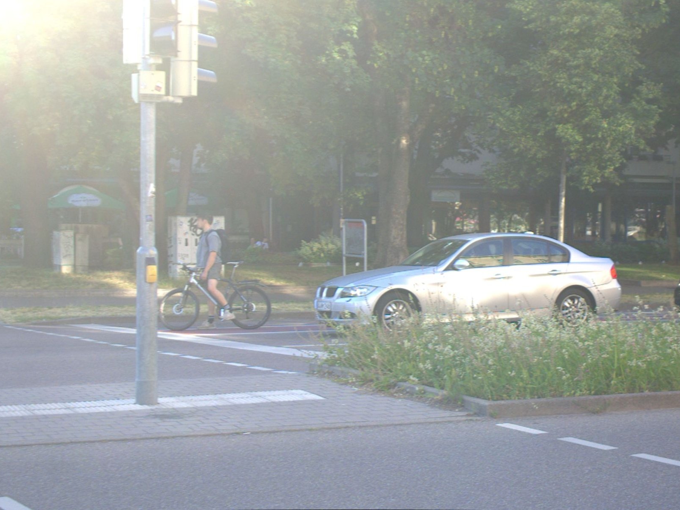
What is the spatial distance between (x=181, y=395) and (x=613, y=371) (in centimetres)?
343

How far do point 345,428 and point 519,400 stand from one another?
1.49 metres

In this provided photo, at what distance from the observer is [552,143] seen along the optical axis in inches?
1196

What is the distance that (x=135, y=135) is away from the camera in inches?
1140

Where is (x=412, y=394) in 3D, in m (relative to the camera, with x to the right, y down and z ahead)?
(0.57, 1.09, 11.53)

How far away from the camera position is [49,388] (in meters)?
12.6

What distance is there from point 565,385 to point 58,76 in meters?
19.2

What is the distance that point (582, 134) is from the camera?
29.1m

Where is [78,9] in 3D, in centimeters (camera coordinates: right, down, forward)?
(-503, -469, 2798)

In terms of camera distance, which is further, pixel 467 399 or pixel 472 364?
pixel 472 364

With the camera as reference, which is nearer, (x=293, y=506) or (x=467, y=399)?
(x=293, y=506)

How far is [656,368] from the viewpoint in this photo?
1113cm

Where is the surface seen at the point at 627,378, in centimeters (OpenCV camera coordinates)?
(225, 96, 1140)

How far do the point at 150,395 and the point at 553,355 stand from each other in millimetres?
3199

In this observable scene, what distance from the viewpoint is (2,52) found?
94.2 ft

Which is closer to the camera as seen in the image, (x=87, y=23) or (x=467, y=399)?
(x=467, y=399)

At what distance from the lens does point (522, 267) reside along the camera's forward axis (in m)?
20.2

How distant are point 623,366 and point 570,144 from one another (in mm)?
19733

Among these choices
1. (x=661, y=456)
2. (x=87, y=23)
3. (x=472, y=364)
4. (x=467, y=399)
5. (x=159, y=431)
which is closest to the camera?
(x=661, y=456)

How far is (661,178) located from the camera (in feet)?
260

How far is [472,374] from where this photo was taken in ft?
37.4

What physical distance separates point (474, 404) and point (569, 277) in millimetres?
10007

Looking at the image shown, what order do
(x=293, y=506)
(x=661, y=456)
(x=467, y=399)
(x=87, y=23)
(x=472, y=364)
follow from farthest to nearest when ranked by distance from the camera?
(x=87, y=23) → (x=472, y=364) → (x=467, y=399) → (x=661, y=456) → (x=293, y=506)
